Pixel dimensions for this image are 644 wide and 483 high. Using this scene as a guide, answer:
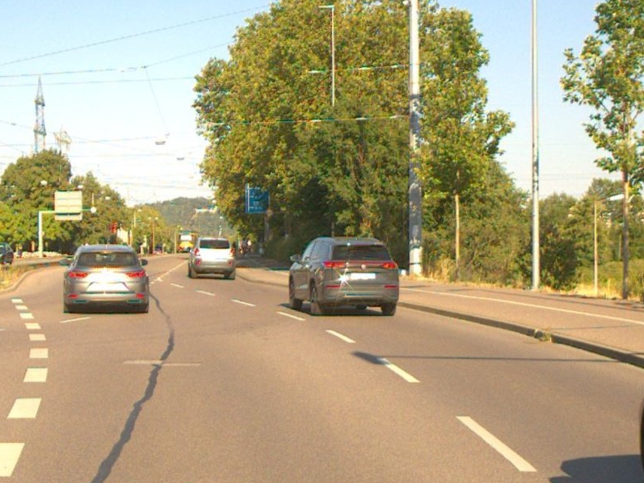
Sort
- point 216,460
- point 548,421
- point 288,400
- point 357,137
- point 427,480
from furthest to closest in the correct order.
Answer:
1. point 357,137
2. point 288,400
3. point 548,421
4. point 216,460
5. point 427,480

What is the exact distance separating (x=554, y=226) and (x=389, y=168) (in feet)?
69.9

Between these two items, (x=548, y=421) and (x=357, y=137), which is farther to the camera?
(x=357, y=137)

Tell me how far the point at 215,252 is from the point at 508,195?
16824mm

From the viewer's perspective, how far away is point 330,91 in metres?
63.9

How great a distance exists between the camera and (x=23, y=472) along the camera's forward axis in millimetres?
8704

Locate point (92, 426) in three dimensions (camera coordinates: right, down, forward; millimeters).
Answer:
(-1956, 1503, 11039)

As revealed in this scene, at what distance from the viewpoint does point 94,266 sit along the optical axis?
1057 inches

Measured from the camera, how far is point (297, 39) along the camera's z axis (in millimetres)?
63436

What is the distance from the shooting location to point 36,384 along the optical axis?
46.8 feet

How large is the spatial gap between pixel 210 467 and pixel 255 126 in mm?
60554

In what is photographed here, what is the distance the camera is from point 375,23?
63.1 metres

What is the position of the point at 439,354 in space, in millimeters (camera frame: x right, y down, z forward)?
(1623, 1495, 18133)

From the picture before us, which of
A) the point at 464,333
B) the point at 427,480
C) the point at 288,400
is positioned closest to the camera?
the point at 427,480

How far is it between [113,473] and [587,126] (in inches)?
1007

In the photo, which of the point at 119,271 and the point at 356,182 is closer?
the point at 119,271

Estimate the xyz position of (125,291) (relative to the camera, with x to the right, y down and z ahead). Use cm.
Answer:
(-408, 98, 2697)

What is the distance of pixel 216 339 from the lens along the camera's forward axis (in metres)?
20.9

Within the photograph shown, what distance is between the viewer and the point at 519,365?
16.6 meters

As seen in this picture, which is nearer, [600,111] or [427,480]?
[427,480]

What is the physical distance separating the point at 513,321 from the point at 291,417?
1277 cm

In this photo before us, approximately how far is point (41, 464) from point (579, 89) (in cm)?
2472

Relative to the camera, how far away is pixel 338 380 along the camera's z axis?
48.9 ft
